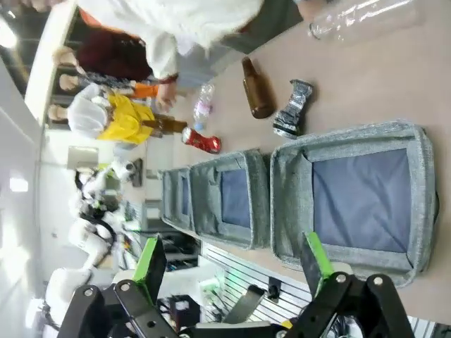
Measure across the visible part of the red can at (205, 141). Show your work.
Actual span ≈ 13.3 cm
Edge pixels: (181, 133), (221, 147)
Span in pixels = √((221 - 181)² + (147 - 133)²) = 42 px
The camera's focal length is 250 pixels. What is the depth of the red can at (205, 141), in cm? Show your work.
Depth = focal length × actual span / span in pixels = 250 × 13.3 / 42 = 79.2 cm
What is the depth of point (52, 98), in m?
4.04
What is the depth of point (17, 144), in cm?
315.5
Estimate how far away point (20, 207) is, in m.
3.31
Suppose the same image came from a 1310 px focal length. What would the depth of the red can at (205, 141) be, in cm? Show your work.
Depth = focal length × actual span / span in pixels = 1310 × 13.3 / 42 = 414.8 cm
